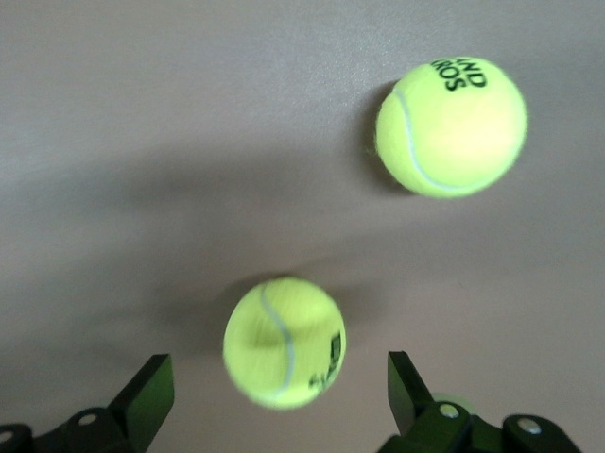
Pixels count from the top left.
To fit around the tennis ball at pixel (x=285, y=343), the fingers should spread 7 cm.
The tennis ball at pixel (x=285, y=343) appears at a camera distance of 18 cm.
